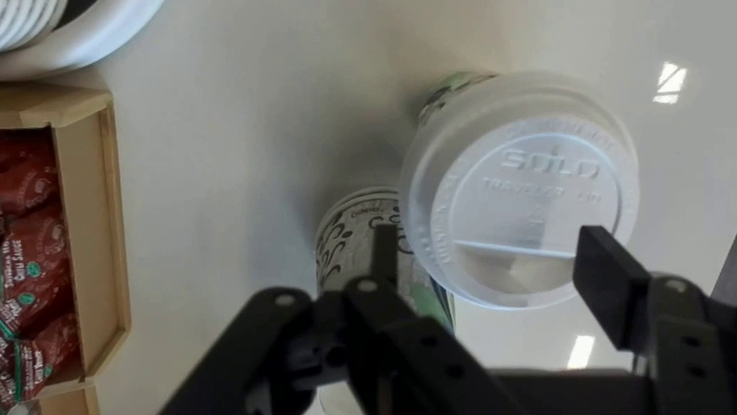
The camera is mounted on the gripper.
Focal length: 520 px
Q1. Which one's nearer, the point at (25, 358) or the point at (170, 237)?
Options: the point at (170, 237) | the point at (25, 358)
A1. the point at (25, 358)

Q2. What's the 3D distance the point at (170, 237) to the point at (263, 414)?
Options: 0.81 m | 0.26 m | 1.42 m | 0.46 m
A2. 0.26 m

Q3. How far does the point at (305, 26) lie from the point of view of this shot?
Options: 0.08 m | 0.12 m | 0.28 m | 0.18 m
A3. 0.28 m

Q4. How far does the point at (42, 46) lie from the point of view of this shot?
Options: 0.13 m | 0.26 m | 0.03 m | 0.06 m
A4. 0.26 m

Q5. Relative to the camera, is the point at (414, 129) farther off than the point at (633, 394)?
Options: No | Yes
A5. Yes

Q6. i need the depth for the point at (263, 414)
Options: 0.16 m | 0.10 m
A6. 0.10 m

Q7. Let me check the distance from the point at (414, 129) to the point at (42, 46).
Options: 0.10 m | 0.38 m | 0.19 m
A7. 0.19 m

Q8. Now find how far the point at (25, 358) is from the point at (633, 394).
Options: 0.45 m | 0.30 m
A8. 0.30 m

